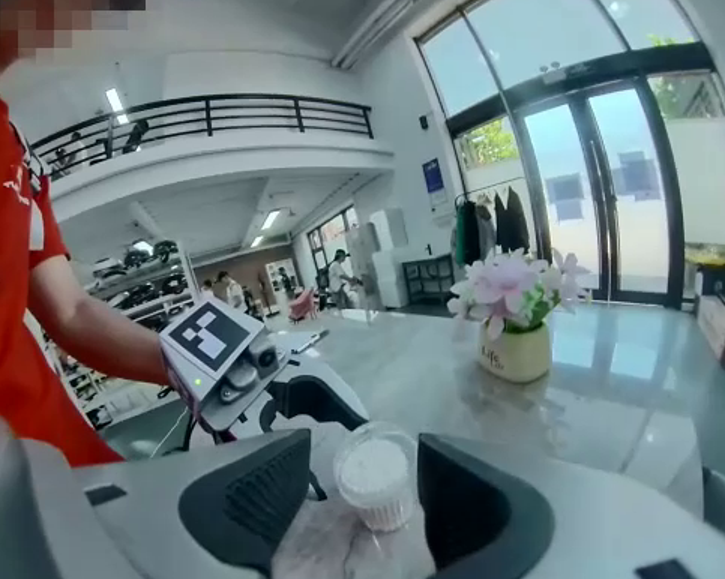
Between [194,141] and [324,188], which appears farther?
[324,188]

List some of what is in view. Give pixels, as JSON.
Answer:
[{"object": "lid", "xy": [380, 455]}]

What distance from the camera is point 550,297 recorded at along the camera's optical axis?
0.717ft

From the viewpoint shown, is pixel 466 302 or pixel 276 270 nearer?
pixel 466 302

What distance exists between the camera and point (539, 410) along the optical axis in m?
0.196

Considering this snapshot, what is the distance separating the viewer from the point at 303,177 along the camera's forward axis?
336.4 cm

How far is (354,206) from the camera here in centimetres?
423.7

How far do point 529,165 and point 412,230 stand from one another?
5.723 ft

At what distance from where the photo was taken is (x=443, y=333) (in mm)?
500

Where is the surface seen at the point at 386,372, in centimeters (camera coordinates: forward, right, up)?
(39.2, 4.4, -15.2)

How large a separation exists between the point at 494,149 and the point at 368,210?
7.382ft

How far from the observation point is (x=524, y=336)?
0.251 meters

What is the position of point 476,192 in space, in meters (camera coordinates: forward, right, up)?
(2.477, 1.354, 1.194)

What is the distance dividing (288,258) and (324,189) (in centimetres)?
189.3

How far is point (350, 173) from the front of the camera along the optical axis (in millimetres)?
3112

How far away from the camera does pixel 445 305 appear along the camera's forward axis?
293.9 centimetres

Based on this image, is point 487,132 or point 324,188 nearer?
point 487,132

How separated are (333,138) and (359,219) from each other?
68.19 inches
